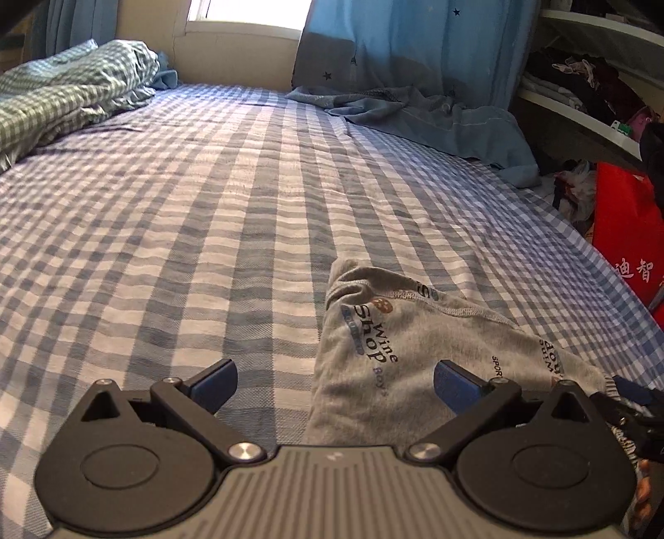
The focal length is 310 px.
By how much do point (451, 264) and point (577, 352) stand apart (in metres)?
0.197

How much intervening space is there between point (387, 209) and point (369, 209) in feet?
0.113

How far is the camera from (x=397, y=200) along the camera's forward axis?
44.8 centimetres

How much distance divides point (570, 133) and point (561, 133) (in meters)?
0.059

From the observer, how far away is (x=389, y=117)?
90.6cm

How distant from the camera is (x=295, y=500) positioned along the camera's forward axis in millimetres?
45

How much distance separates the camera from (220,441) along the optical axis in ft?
0.204

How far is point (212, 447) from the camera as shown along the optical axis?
6.0cm

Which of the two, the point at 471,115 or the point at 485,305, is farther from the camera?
the point at 471,115

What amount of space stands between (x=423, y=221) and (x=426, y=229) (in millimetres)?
21

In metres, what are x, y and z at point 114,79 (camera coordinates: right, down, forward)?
(-0.530, -0.496, 0.459)

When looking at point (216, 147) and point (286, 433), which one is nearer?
point (286, 433)

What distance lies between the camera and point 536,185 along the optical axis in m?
0.827

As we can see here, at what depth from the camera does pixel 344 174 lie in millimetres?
470

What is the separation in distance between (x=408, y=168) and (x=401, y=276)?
1.451 ft

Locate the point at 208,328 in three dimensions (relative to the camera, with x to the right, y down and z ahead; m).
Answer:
(-0.086, 0.028, 0.194)

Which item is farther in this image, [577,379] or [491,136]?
[491,136]

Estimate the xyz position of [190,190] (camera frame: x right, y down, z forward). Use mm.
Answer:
(-172, -113, 322)

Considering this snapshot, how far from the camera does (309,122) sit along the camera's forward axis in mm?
713

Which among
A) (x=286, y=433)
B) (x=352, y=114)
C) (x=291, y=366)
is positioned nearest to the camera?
(x=286, y=433)

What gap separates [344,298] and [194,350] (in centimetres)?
10.5

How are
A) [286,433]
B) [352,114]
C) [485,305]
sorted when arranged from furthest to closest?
[352,114], [485,305], [286,433]

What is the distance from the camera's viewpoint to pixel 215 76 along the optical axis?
0.959 meters
